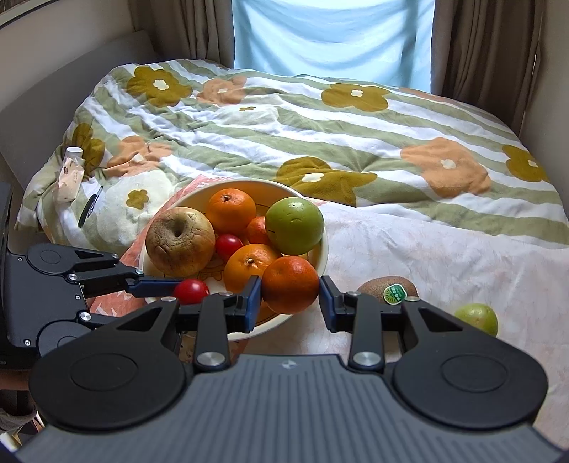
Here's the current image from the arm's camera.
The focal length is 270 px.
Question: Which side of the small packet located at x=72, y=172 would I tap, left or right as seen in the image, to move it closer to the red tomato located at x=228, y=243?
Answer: Left.

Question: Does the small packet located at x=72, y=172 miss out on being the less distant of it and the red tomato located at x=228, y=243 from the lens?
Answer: Yes.

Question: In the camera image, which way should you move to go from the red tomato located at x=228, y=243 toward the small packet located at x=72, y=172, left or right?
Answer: Left.

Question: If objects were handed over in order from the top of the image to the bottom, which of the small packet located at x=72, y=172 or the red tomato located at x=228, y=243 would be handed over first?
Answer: The small packet.

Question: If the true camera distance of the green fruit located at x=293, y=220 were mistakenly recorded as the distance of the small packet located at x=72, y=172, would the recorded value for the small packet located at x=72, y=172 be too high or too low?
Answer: Too low.

